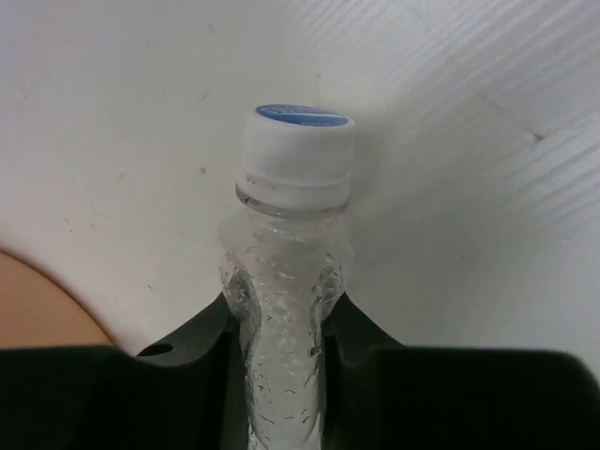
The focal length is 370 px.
the depth at the spot at (77, 336) in cm? 22.1
Looking at this photo, is the spot at (547, 190) farther from the camera than the spot at (418, 317)? True or false? False
I want to know how far the spot at (293, 251) is from the camera. Give it in cm. 11.3
Going by depth from the camera, is the spot at (464, 261) the nearer one relative to the spot at (358, 298)? True or false? True
Give the 3D distance separating the spot at (77, 336) and the spot at (547, 190). Give it in cm. 25.1
Given 13 centimeters, is the spot at (172, 350) nearer the camera than that? True or false? True
What's the distance between the spot at (293, 251) and the spot at (464, 261) in cm? 6.9
